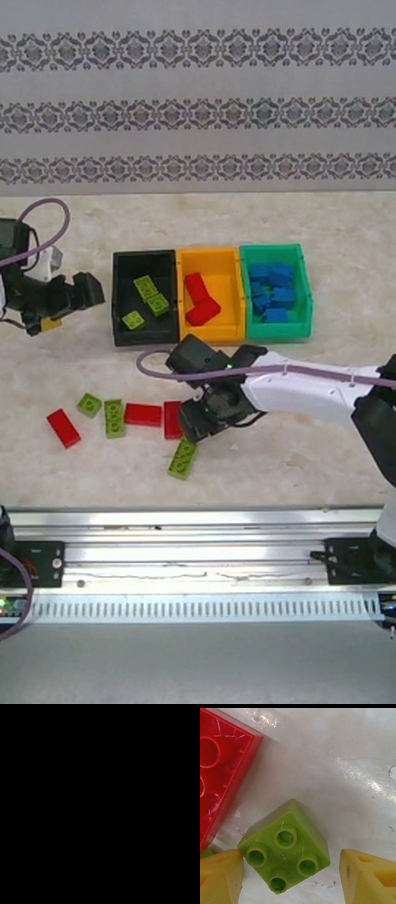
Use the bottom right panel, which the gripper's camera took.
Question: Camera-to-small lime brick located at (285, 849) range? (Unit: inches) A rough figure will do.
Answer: 3

